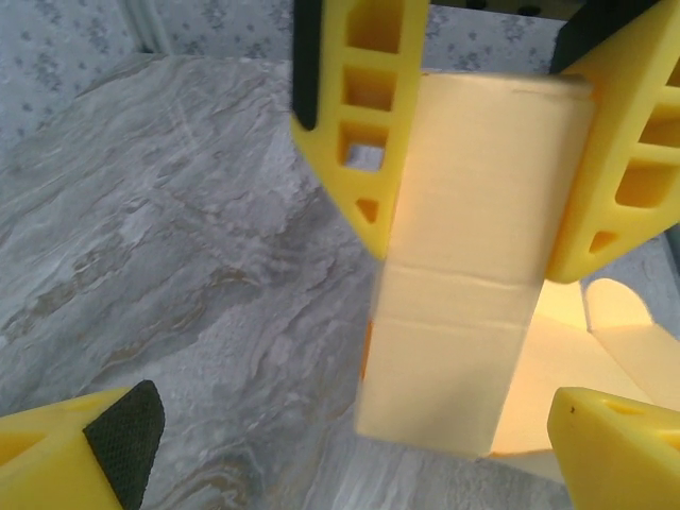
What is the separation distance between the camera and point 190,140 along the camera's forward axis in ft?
1.604

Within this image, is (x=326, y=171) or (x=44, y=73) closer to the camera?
(x=326, y=171)

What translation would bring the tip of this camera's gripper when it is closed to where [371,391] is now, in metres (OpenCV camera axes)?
(0.006, 0.003, 0.023)

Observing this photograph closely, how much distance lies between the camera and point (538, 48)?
568mm

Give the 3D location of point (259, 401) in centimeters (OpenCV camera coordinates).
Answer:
(-5.8, 9.8, 28.2)

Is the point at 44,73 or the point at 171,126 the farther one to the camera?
the point at 44,73

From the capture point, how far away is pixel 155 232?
0.393 metres

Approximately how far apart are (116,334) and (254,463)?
0.507 feet

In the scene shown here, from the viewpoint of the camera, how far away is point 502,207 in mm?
98

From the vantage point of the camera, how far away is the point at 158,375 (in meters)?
0.298

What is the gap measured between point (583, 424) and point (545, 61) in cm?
62.6

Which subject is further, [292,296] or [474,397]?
[292,296]

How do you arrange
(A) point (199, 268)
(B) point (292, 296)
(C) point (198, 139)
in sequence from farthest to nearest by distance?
(C) point (198, 139)
(A) point (199, 268)
(B) point (292, 296)

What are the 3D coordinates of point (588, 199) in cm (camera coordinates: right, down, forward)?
(5.3, -1.2, 9.0)

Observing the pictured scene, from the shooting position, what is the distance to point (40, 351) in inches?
12.44

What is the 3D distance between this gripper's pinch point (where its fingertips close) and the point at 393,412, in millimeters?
28

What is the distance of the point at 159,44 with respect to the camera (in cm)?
70.4

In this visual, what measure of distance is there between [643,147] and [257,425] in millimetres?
259

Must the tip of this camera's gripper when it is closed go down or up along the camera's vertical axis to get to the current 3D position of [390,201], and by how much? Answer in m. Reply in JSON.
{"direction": "up", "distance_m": 0.047}

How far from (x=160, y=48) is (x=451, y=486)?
77.5 centimetres

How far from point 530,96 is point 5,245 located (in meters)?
0.473

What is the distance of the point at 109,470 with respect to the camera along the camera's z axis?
76 millimetres

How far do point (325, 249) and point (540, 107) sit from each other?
28.4 cm

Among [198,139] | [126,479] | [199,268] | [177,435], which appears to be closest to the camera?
[126,479]

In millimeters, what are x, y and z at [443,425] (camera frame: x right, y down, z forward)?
(27, 47, 116)

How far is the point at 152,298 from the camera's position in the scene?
34.3 cm

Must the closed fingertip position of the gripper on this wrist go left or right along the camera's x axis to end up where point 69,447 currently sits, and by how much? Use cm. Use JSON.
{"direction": "left", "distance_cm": 4.6}
